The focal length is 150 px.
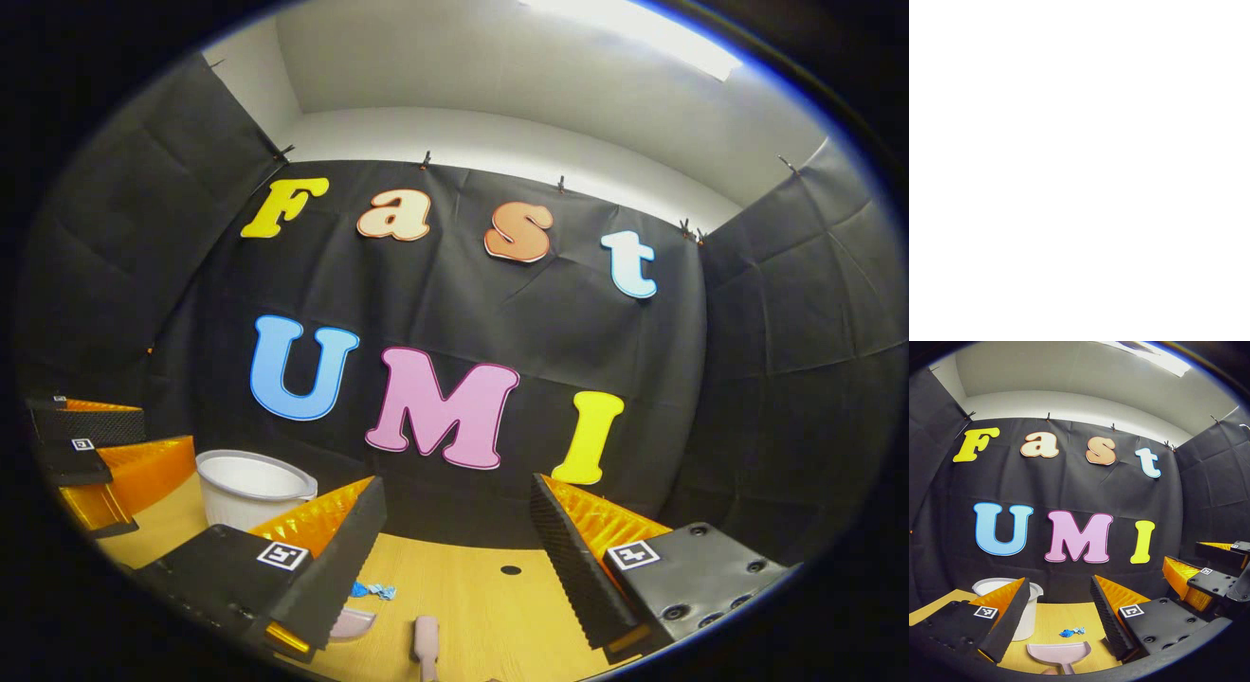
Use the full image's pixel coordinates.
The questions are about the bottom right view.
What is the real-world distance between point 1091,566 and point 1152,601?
2.178 ft

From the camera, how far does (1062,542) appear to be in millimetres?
646

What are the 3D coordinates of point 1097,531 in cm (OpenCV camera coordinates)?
(8.3, 10.0, 67.3)

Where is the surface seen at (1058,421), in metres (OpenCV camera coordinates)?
(-0.098, -0.580, 0.711)

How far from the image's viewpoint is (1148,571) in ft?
2.48

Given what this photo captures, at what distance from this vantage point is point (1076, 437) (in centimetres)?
69.1

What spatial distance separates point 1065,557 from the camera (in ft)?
2.15

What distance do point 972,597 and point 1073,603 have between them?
564 millimetres

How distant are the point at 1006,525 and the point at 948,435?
2.553 feet

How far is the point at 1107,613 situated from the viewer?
0.08 m

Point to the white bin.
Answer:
(1027, 620)

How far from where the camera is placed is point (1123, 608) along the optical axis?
0.232ft

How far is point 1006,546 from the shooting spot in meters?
0.60

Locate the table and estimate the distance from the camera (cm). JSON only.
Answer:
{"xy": [1058, 625], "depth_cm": 48.5}

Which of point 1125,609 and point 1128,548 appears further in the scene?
point 1128,548

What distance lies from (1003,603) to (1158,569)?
3.032 ft

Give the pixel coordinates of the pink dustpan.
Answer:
[1058, 653]

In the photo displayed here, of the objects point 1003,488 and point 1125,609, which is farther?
point 1003,488

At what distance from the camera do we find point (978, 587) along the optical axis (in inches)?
14.56

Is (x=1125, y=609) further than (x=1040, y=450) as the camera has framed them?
No
